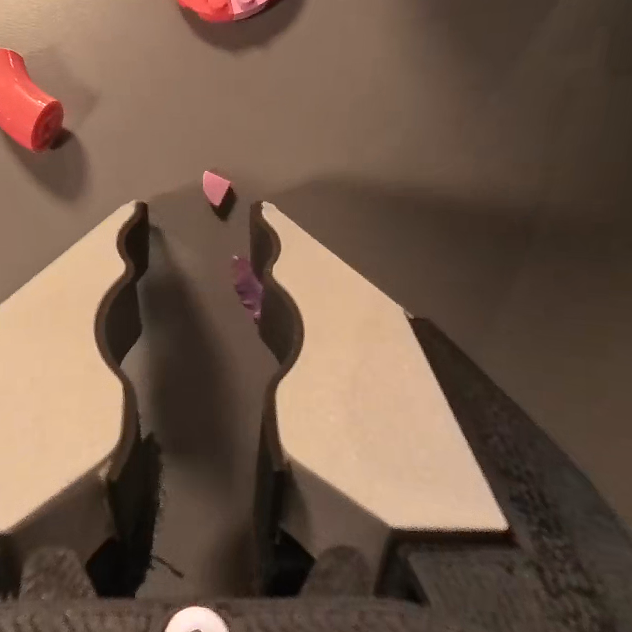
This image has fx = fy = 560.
> From the camera's point of view, is pixel [187, 196] or pixel [55, 458] farther away?
[A] pixel [187, 196] [B] pixel [55, 458]
A
> How far does the camera sit from pixel [445, 201]?
[A] 8.5 centimetres [B] 16.2 centimetres [C] 31.1 centimetres
B
> What's the camera depth reading for pixel [162, 527]?
[A] 8.0 centimetres [B] 14.2 centimetres
B
> What distance separates pixel [587, 363] from the camera?
[A] 16.5 centimetres [B] 8.2 centimetres
A
> Could you estimate how far pixel [179, 27] is from the camera?
[A] 15.3 centimetres [B] 10.7 centimetres [C] 7.5 centimetres
A
> Tell me the distance from the camera to pixel [585, 201].
[A] 37.1 centimetres [B] 16.9 centimetres
B
> Report the point-to-point distance between pixel [187, 196] and pixel [162, 527].
[A] 4.1 centimetres [B] 8.8 centimetres [C] 1.9 centimetres [D] 0.9 centimetres
B
